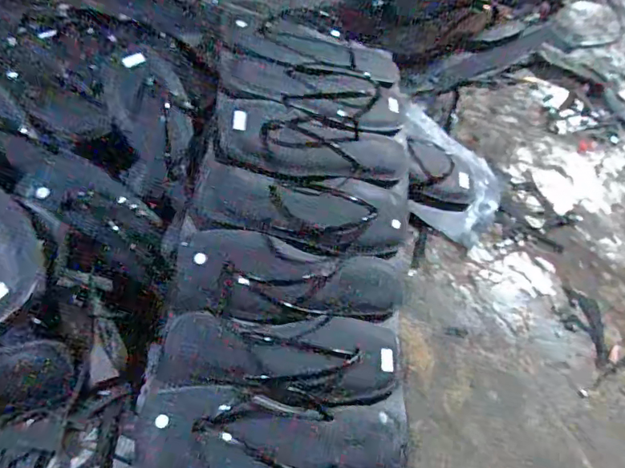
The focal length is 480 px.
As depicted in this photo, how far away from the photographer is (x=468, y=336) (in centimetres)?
60.0

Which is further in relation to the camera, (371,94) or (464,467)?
(371,94)

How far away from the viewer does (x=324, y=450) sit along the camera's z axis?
19.14 inches

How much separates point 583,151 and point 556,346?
13.70 inches

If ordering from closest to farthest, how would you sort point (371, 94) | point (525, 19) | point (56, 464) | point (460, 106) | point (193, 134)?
point (56, 464) < point (193, 134) < point (371, 94) < point (460, 106) < point (525, 19)

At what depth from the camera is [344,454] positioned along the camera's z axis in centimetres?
48.8

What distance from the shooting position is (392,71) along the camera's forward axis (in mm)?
734

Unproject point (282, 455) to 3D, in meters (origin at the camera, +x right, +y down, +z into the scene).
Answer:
(-0.030, 0.220, 0.479)

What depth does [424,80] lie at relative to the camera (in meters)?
0.788

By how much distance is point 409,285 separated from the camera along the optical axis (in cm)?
61.6

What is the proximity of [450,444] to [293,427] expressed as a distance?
175 mm

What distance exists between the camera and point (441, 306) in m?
0.614

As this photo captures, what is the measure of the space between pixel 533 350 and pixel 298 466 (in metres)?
0.319

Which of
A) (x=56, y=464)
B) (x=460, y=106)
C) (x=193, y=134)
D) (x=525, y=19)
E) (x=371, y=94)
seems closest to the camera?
(x=56, y=464)

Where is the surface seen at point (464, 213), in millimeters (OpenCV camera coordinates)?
(212, -29, 684)

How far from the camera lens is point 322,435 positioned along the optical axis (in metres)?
0.493

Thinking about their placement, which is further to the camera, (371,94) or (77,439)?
(371,94)

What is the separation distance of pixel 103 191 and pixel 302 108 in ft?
0.852

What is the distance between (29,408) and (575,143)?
2.758 ft

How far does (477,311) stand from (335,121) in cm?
30.2

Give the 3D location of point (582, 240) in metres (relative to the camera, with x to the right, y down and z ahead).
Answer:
(0.380, 0.009, 0.695)

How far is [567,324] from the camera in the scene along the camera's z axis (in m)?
0.622

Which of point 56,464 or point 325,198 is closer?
point 56,464
